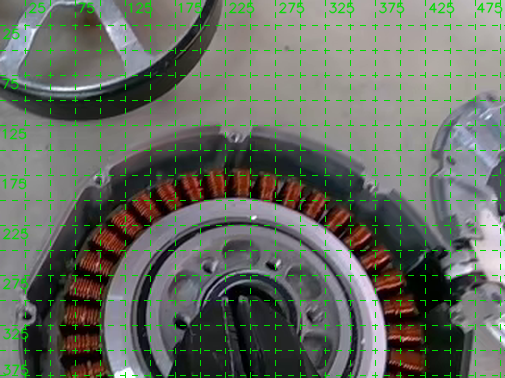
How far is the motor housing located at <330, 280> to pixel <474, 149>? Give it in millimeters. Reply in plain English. 56mm or so.
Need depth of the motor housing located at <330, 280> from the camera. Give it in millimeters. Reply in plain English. Somewhere near 120mm.
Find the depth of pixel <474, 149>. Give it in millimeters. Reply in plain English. It's 149mm away.
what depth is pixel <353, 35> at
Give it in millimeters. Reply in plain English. Roughly 200mm.
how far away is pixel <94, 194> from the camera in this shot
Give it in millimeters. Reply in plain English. Maybe 120mm.
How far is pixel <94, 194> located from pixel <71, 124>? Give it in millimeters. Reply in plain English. roughly 44mm
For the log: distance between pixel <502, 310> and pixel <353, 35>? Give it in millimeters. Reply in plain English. roughly 111mm
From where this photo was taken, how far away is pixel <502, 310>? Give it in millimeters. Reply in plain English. Close to 121mm.
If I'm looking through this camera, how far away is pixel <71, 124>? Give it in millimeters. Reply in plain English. Depth: 156mm.
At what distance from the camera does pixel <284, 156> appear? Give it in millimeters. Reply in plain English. 138mm, roughly.
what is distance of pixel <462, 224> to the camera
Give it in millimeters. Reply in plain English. Its depth is about 129mm.
